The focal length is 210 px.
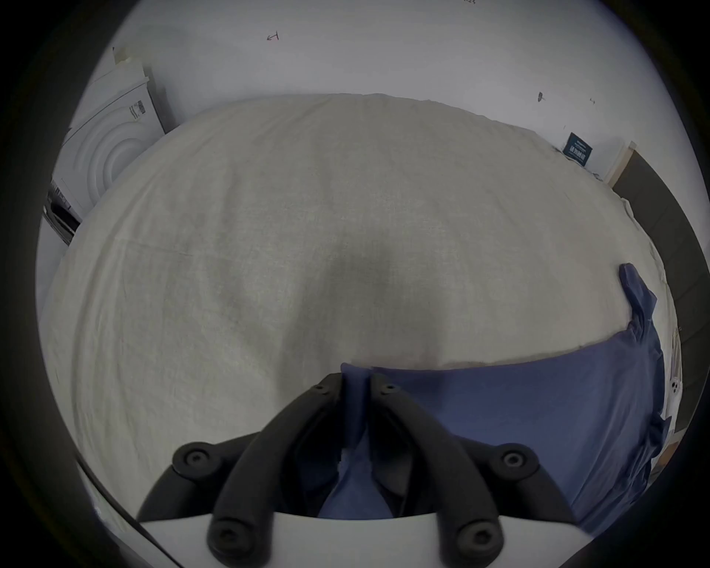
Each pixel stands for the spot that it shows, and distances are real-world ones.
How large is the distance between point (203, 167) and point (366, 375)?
33.6cm

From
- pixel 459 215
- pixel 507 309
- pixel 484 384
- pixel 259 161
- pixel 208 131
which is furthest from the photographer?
pixel 208 131

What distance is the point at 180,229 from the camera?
16.3cm

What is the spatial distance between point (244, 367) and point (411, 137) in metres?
0.34

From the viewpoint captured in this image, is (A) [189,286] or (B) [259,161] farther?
(B) [259,161]

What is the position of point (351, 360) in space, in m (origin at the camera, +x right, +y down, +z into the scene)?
(-0.002, 0.043, 0.114)

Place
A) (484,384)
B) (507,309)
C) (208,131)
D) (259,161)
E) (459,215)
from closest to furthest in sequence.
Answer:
(484,384)
(507,309)
(459,215)
(259,161)
(208,131)

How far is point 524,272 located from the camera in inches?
5.70

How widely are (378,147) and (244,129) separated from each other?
281mm

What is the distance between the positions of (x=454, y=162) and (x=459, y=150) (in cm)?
5.6

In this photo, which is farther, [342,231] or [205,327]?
[342,231]

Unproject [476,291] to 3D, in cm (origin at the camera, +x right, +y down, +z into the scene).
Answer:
(8.7, 0.5, 13.5)

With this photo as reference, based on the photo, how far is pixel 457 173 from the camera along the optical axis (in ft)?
0.69

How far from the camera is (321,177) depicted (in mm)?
192

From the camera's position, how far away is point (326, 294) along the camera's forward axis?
0.436ft

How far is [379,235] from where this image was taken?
0.16 metres

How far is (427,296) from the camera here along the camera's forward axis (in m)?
0.13

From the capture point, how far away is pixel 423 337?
0.397 feet

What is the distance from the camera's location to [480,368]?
111 millimetres

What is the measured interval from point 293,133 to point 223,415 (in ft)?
1.17

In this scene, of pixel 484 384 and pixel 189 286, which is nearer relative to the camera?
pixel 484 384

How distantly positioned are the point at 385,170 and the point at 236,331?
0.20m

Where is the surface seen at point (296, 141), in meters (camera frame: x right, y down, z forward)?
(-0.083, -0.200, 0.242)
